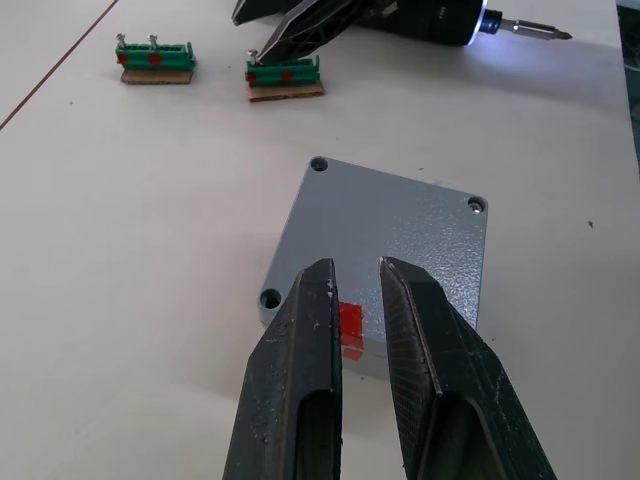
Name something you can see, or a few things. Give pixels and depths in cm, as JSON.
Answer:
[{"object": "flat lid", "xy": [391, 230], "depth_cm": 15.4}]

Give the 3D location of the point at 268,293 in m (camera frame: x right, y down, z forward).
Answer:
(-0.019, 0.019, 0.140)

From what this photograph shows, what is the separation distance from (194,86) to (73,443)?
0.216m

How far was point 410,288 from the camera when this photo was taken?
0.077m

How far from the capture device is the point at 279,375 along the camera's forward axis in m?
0.063

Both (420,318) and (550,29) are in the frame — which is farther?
(550,29)

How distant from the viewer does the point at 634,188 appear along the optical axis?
0.241 m

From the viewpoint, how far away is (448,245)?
15.1 cm

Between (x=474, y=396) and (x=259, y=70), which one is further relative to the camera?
(x=259, y=70)

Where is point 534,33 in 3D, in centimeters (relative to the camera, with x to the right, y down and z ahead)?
(16.1, -15.5, 29.1)

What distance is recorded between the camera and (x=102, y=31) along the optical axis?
288mm

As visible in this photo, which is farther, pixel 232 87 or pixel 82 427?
pixel 232 87

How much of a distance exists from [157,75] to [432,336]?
26.1cm

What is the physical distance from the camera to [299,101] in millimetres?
262

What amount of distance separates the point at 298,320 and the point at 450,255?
0.317 ft

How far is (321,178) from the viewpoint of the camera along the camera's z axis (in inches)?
6.42

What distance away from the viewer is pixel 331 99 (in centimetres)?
26.7

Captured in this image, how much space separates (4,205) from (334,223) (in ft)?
0.623
